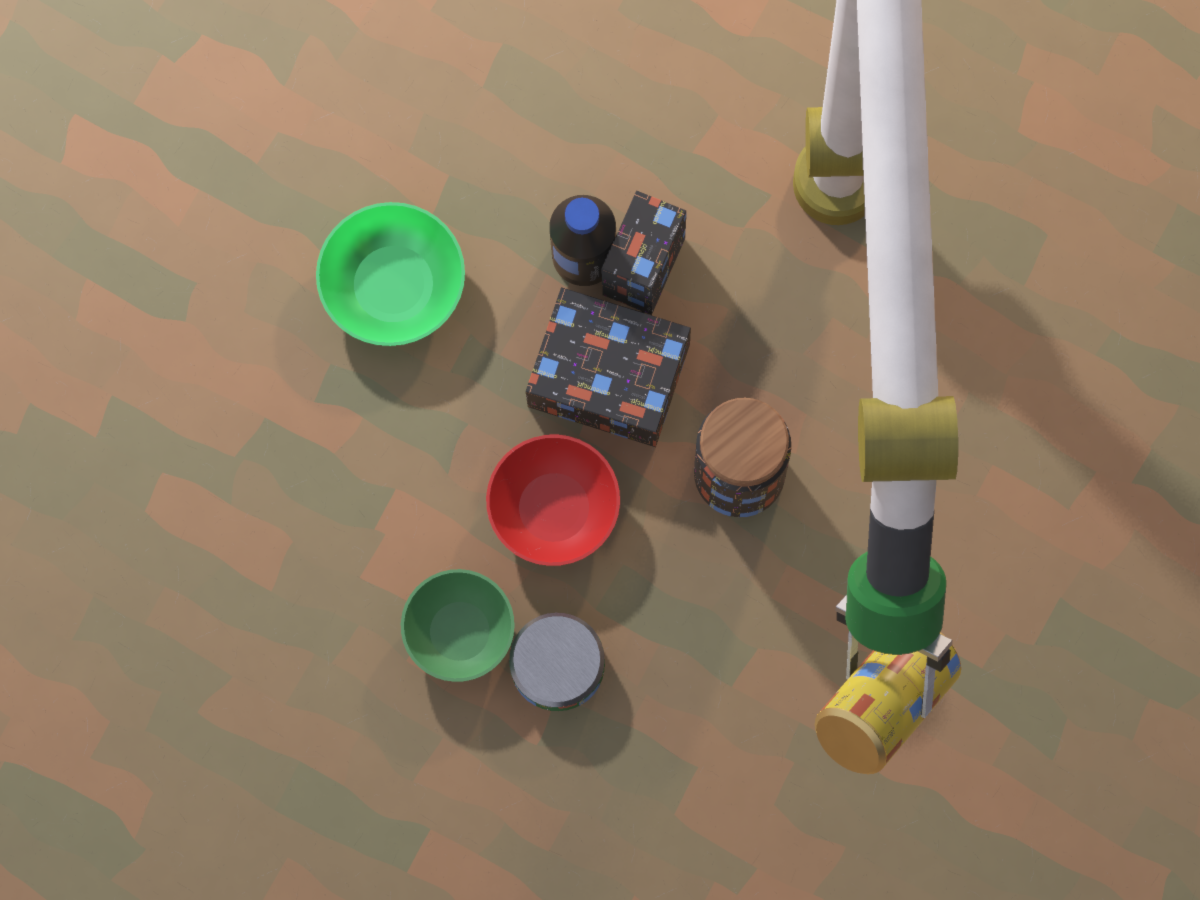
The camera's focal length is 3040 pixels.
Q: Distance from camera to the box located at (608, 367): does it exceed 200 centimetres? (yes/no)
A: yes
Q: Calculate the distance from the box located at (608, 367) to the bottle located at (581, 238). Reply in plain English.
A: Straight-line distance, the box located at (608, 367) to the bottle located at (581, 238): 12 centimetres.
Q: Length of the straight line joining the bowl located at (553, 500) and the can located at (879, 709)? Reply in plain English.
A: The can located at (879, 709) lies at a distance from the bowl located at (553, 500) of about 50 centimetres.
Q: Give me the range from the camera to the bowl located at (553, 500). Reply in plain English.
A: Measured from the camera, the bowl located at (553, 500) is 277 centimetres away.
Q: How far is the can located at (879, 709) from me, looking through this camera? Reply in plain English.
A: The can located at (879, 709) appears at a camera distance of 237 centimetres.
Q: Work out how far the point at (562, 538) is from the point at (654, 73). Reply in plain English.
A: The actual distance between the point at (562, 538) and the point at (654, 73) is close to 45 centimetres.
